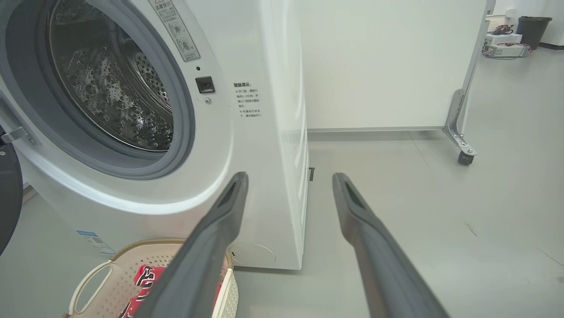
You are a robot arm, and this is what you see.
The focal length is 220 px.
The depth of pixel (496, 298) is 41.5 cm.
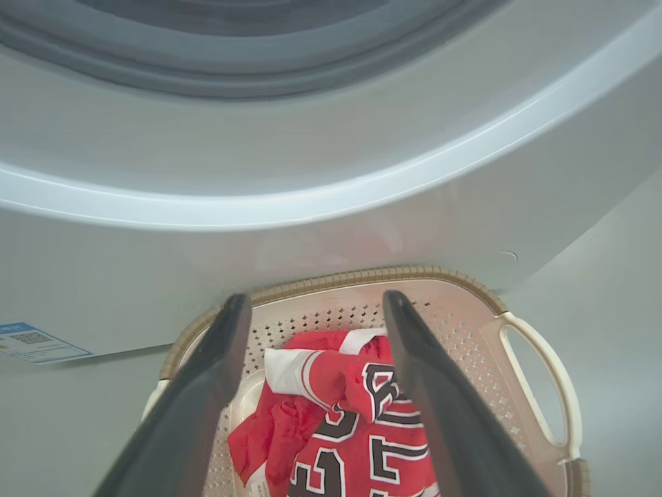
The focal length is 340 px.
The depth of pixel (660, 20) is 13.5 cm.
